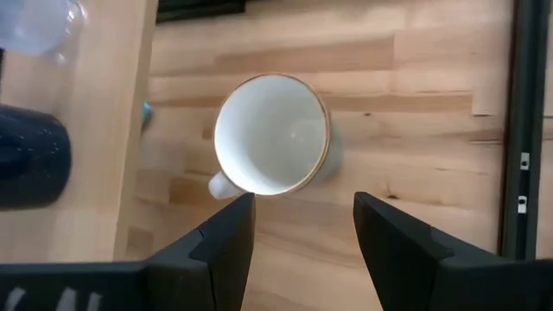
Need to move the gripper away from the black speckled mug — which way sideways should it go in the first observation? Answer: Right
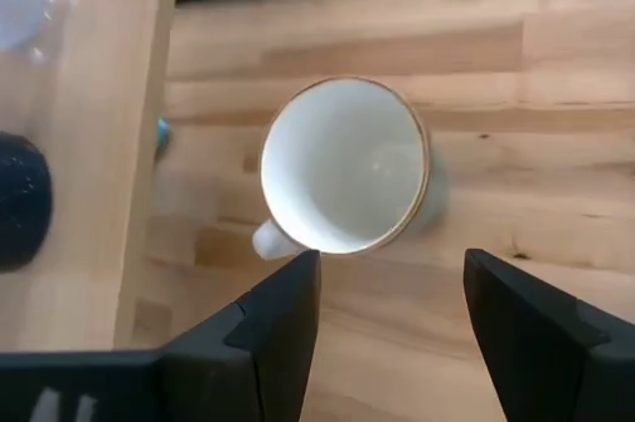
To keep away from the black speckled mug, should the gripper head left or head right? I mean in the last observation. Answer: Right
